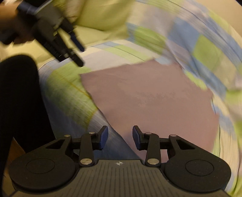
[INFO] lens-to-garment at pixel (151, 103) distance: 26.7 cm
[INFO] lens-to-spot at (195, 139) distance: 23.0 cm
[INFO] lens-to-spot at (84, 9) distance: 58.3 cm
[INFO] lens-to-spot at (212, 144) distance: 23.2 cm
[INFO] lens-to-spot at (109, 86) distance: 26.3 cm
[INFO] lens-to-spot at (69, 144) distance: 7.5 cm
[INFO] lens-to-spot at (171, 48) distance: 50.8 cm
